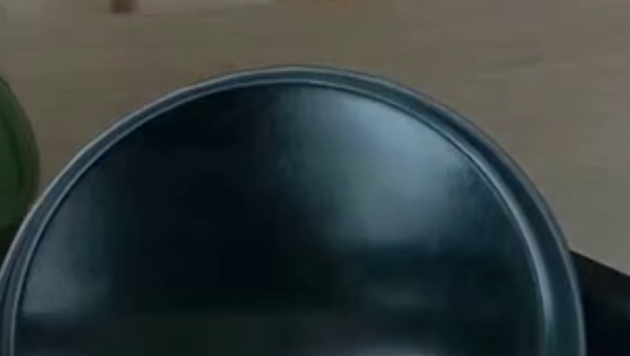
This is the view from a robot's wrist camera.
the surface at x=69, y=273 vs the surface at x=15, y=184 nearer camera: the surface at x=69, y=273
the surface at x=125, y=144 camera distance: 8 cm
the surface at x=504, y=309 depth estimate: 8 cm
